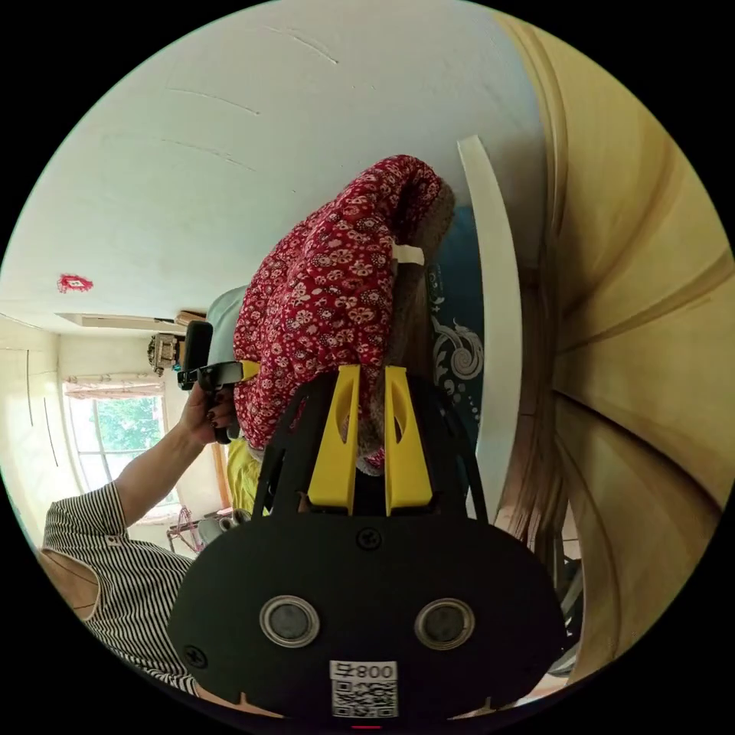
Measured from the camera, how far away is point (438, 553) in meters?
0.041

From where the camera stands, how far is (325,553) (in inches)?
1.62

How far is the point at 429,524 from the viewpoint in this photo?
4.8 centimetres

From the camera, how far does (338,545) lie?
43 millimetres

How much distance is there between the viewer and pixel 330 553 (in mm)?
41

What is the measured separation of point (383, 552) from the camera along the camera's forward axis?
0.042 m

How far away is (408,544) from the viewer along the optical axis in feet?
0.142

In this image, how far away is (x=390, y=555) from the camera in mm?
41

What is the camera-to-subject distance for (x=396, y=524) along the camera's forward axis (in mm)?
48
